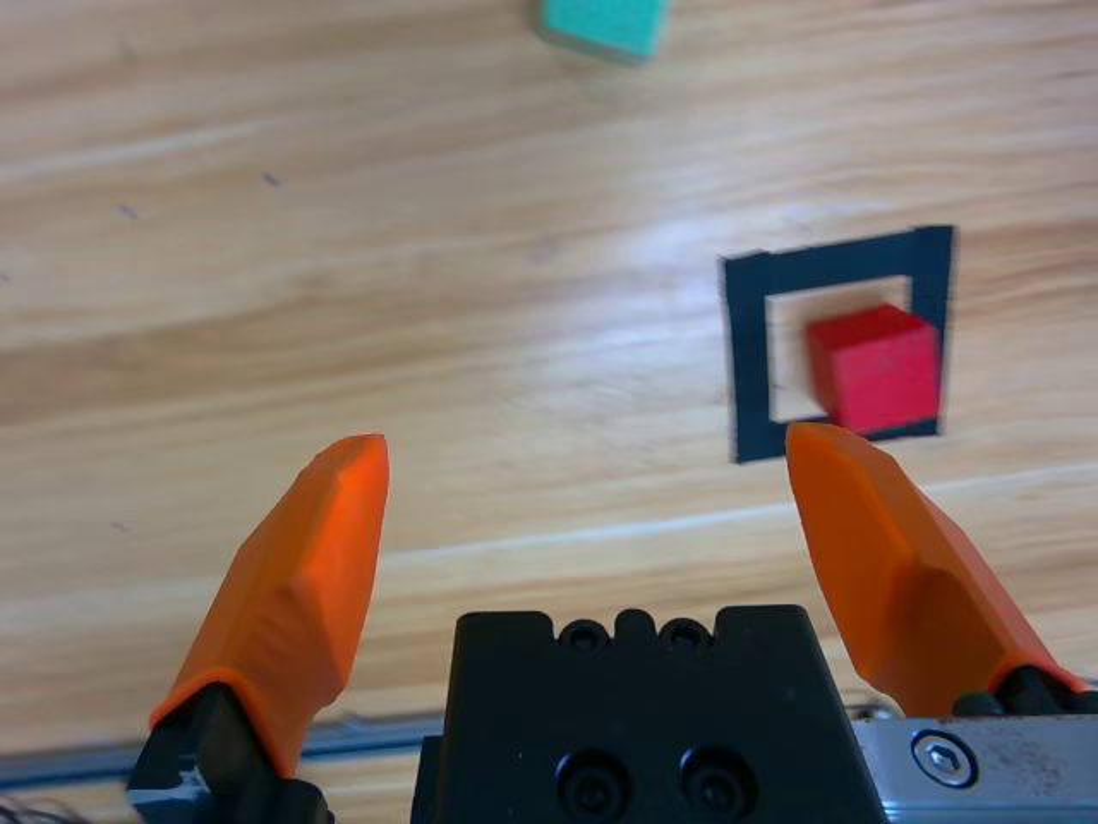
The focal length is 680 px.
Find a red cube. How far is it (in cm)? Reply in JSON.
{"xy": [875, 356], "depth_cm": 27.4}
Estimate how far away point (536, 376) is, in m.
0.323
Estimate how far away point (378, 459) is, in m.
0.130
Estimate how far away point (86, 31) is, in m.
0.269
